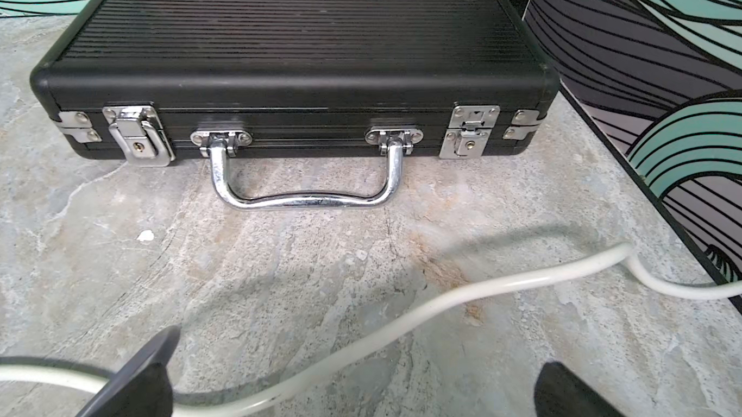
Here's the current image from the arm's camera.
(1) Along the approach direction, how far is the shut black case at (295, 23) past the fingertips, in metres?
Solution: 0.202 metres
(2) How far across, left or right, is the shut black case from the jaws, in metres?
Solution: left 0.037 metres
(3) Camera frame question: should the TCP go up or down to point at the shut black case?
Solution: up
